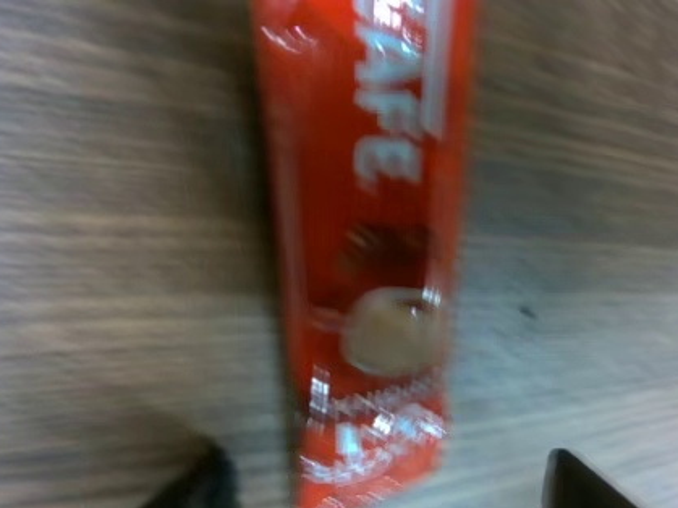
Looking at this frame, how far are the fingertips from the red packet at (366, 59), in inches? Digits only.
2.7
